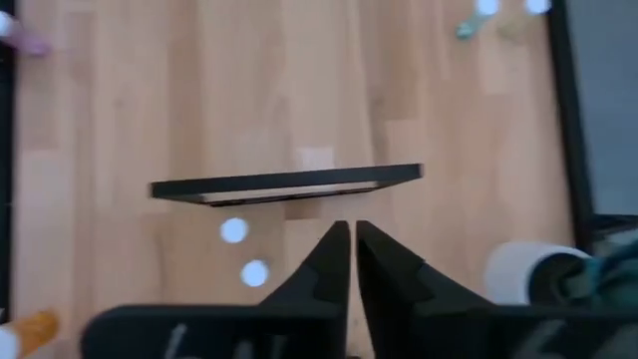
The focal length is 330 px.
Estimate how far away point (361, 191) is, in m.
0.415
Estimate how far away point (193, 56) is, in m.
0.420
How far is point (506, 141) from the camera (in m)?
0.435
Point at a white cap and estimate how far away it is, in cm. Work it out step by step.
Pixel: (255, 270)
Opposite edges: (241, 273), (268, 273)
Size in the image = 268 - 241 = 27 px
True size: about 2.8 cm
Distance from the camera = focal length * true size / size in the image = 330 * 2.8 / 27 = 34.2 cm
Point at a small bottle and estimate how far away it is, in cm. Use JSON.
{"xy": [30, 332], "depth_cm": 34.7}
